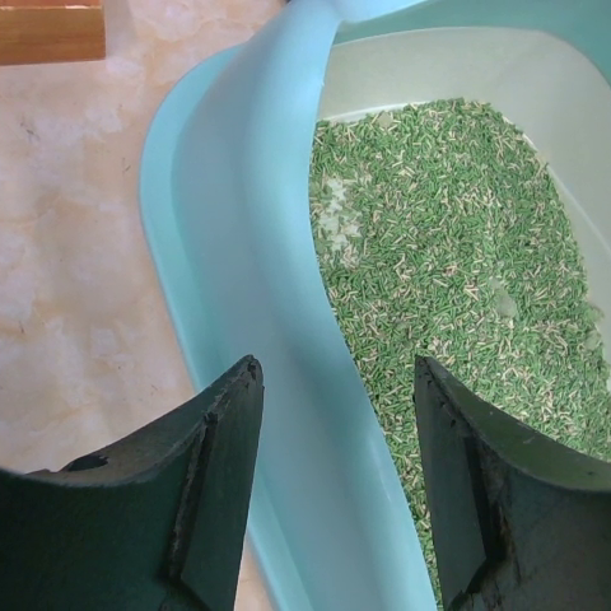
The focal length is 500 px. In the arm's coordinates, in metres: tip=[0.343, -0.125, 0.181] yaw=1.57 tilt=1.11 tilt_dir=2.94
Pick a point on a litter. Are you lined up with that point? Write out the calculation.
Litter: at (457, 255)
Where the gripper would land if lowered vertically: (336, 370)
Error right in the picture ~ 0.143 m
Error up in the picture ~ 0.093 m
Picture right, in the arm's axes = (cos(yaw), sin(yaw)) = (cos(1.57), sin(1.57)) = (0.001, 1.000)
Picture up, in the arm's axes = (-sin(yaw), cos(yaw)) = (-1.000, 0.001)
Move = error right * picture right + error up * picture up = 0.143 * (0.001, 1.000) + 0.093 * (-1.000, 0.001) = (-0.093, 0.143) m
Goal = tip + move = (0.343, -0.125) + (-0.093, 0.143) = (0.250, 0.018) m
Distance to move = sqrt((-0.093)**2 + 0.143**2) = 0.171 m
Lined up (within 0.02 m)? 0.171 >= 0.02, so no
